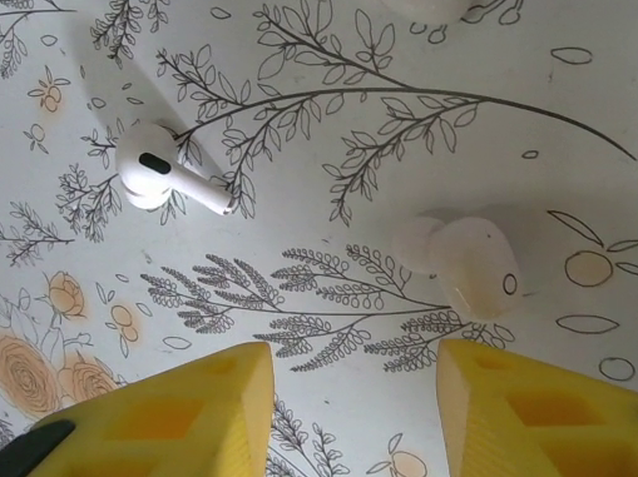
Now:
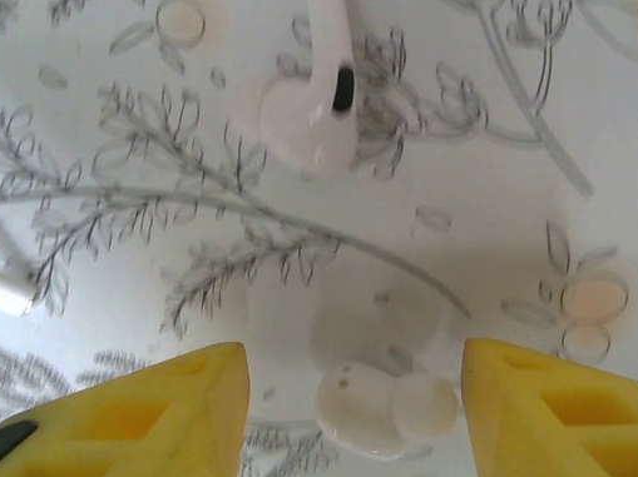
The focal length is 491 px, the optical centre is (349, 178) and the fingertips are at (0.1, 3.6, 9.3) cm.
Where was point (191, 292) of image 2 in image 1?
[350, 178]
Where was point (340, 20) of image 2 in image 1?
out of view
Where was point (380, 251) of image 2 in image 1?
[520, 105]
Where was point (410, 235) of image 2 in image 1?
[549, 81]
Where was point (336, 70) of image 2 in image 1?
out of view
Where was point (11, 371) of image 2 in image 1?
[225, 275]
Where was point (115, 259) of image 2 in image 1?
[286, 159]
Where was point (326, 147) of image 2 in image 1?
out of view
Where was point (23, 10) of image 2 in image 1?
out of view
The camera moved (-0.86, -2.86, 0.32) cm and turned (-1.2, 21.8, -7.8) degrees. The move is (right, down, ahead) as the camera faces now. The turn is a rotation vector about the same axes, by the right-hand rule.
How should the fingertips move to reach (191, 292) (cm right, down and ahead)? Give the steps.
Same point in image 1: (350, 178)
Lens distortion: small
Without the rotation = (350, 178) rotated by (1.2, -21.8, 7.8) degrees = (155, 154)
Parallax in y = 154 − 292 = -138 px
Pixels from centre = 154 − 178 = -24 px
Depth = (focal length × move down − pixels from centre × move ahead) / parallax = (491 × (-2.86) − (-24) × 0.32) / (-138) = (-1404.26 − (-7.68)) / (-138) = -1396.58 / (-138) = 10.1 cm
Right of the camera = (x − centre x) × depth / focal length = (191 − 349) × 10.1 / 491 = -3.3 cm
Down from the camera = (y − centre y) × depth / focal length = (292 − 178) × 10.1 / 491 = 2.3 cm
From the fingertips = (right, down, depth) − fingertips = (-3.3, 2.3, 10.1) − (0.1, 3.6, 9.3) = (-3.4, -1.3, 0.8) cm
Between the fingers? maybe
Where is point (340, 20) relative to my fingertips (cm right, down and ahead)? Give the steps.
Same point in image 1: out of view, so can't triangulate
Depth by eye ≈ 7.8 cm
Right of the camera = (x − centre x) × depth / focal length = (340 − 349) × 7.8 / 491 = -0.1 cm
Down from the camera = (y − centre y) × depth / focal length = (20 − 178) × 7.8 / 491 = -2.5 cm
From the fingertips = (right, down, depth) − fingertips = (-0.1, -2.5, 7.8) − (0.1, 3.6, 9.3) = (-0.2, -6.1, -1.5) cm
Between the fingers? no
